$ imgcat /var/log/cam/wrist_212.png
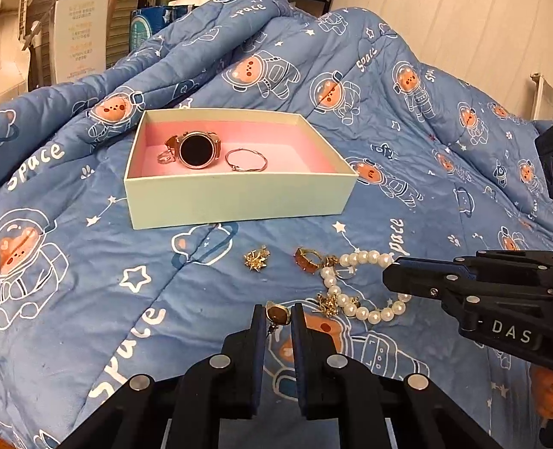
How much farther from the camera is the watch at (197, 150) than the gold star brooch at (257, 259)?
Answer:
~0.063 m
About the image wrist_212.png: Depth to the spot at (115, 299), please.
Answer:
~0.142 m
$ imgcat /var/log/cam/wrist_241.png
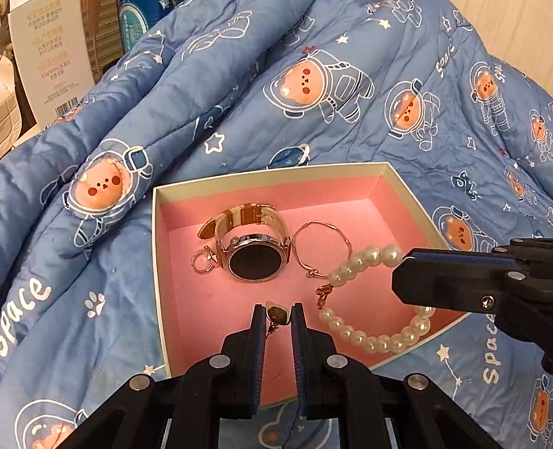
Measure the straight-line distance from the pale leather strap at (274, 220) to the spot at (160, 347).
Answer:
~0.126 m
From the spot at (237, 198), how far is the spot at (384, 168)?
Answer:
~0.135 m
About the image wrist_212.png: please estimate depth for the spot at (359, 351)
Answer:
~0.156 m
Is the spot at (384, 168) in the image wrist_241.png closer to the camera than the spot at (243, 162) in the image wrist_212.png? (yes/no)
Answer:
yes
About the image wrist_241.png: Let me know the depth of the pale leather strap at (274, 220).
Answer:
~0.208 m
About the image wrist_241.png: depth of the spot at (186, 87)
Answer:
~0.187 m
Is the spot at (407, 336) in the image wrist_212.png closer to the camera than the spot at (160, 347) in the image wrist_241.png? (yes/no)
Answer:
no
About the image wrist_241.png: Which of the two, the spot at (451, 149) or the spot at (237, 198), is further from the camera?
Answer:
the spot at (451, 149)
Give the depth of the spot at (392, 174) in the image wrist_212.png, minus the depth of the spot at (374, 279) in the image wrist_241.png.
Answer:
0.166 m
